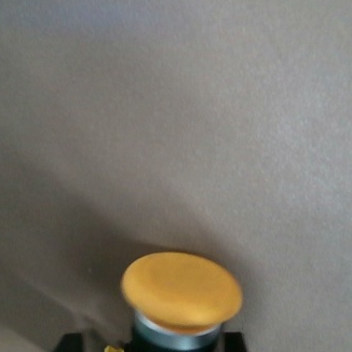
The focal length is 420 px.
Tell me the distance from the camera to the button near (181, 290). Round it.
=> About 13 cm.
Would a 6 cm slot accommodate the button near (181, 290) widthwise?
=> Yes.
